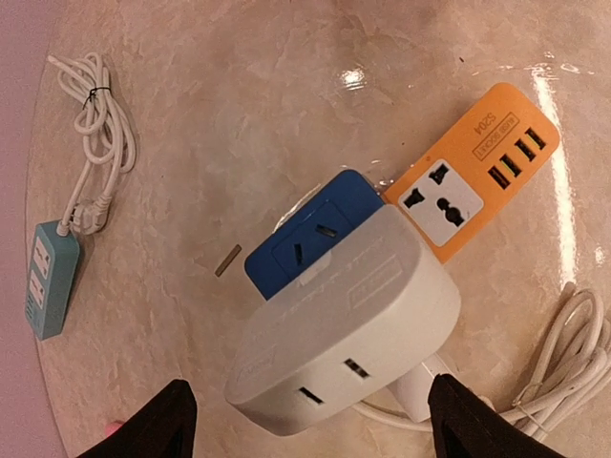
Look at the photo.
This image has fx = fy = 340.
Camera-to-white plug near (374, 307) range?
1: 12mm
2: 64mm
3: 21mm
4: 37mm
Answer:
2
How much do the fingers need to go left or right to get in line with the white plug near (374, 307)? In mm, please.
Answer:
12mm to the right
